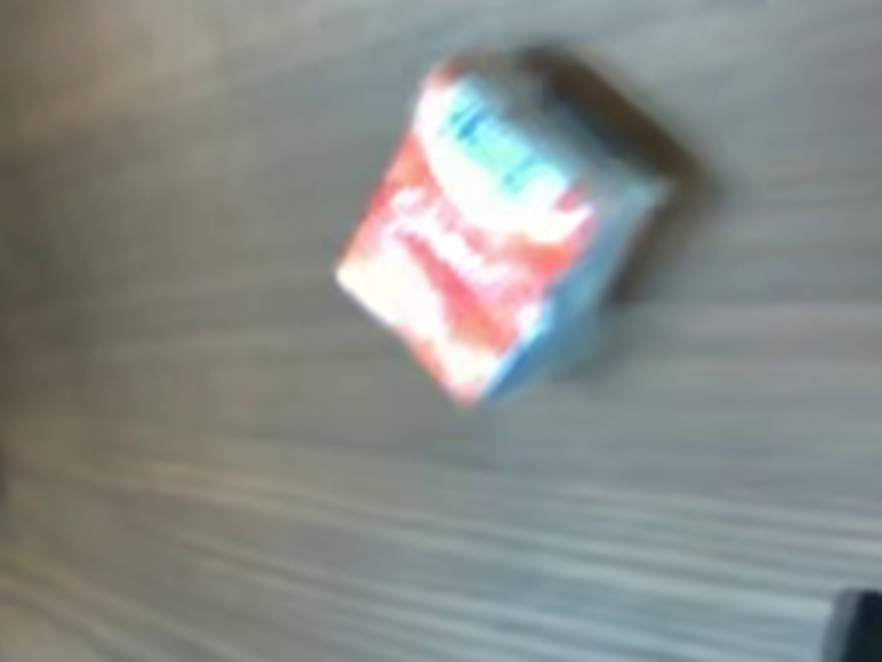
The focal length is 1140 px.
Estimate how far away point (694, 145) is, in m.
0.25
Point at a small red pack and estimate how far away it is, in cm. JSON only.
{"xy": [516, 204], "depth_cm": 25.3}
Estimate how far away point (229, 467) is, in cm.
41.8
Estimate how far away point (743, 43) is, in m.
0.23
